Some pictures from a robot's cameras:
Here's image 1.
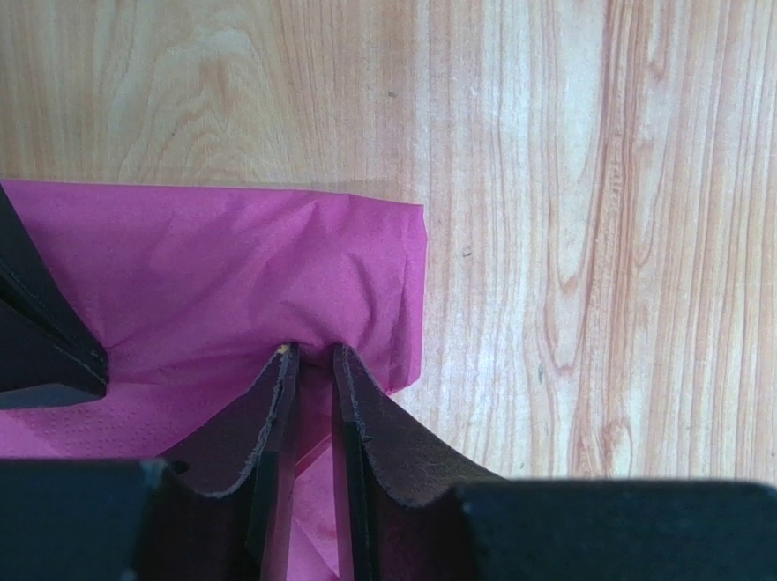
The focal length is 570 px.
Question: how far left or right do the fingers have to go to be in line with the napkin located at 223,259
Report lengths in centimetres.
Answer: left: 2.4

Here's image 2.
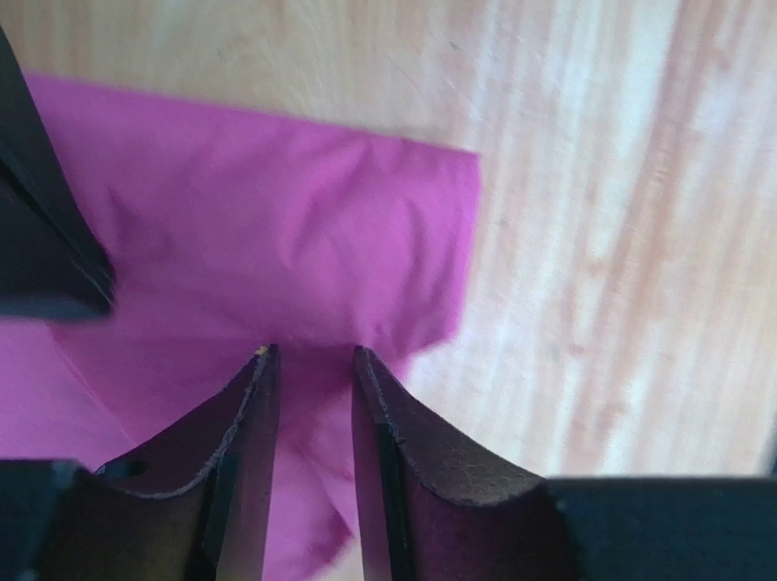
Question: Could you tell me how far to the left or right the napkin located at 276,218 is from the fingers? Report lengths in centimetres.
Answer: left: 1.0

